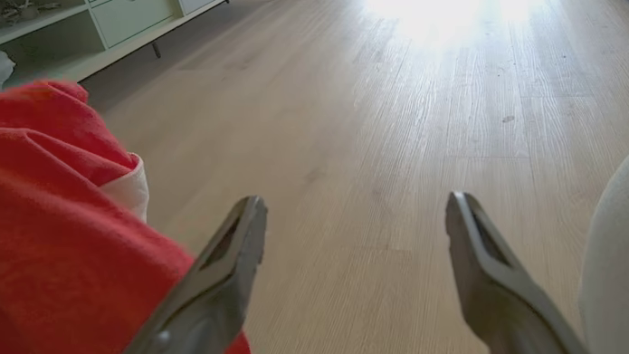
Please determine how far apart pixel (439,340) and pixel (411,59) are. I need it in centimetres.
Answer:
106.5
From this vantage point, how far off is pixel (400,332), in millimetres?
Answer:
655
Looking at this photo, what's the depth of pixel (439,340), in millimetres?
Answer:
632
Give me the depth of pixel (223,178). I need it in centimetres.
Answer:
107.8
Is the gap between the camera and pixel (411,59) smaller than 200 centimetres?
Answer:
Yes.
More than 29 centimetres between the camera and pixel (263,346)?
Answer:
Yes.
